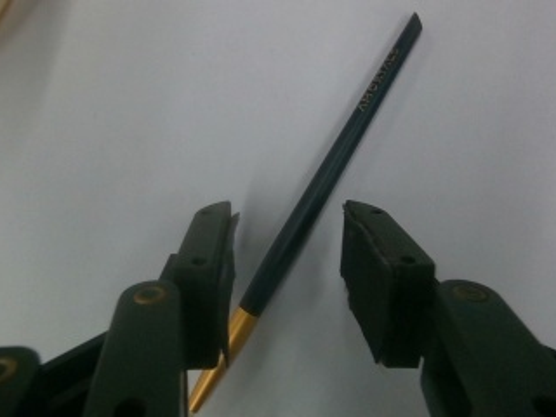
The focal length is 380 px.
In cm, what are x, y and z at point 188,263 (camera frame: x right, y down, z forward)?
(-1.7, 1.1, 7.2)

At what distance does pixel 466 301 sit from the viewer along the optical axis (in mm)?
66

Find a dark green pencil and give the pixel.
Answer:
(353, 131)

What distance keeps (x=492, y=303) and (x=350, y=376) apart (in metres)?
0.070

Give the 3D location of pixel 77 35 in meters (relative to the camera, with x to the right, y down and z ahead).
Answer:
(-0.073, -0.063, 0.131)

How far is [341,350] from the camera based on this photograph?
4.89 inches

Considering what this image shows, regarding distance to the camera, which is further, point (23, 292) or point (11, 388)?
point (23, 292)

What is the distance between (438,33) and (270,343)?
117 millimetres

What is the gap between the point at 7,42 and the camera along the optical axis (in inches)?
5.16

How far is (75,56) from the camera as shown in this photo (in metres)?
0.130

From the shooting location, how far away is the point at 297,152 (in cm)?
12.7

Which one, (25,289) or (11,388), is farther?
(25,289)

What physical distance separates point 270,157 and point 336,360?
7.0cm

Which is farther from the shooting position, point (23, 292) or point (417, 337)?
point (23, 292)

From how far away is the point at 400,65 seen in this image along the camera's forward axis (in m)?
0.127

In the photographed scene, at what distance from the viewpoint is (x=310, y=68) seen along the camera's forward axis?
0.129 m

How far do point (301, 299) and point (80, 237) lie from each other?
7.9 centimetres

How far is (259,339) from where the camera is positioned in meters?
0.125
